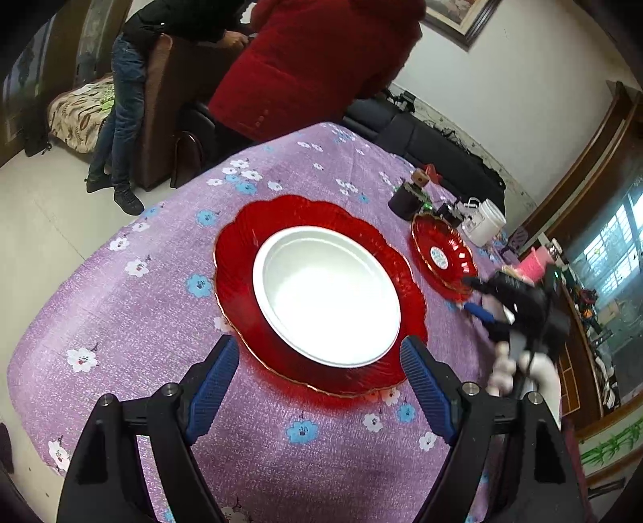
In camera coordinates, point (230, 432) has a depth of 13.4 centimeters.
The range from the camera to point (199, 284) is 19.1 centimeters.
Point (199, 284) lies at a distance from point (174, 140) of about 132.1 centimeters.
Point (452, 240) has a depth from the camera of 42.2 centimeters.
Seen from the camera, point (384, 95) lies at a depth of 126.3 centimeters.
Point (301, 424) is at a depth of 15.9 centimeters.
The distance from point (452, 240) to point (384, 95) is 137.3 centimeters.
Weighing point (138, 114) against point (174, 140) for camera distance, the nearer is point (138, 114).
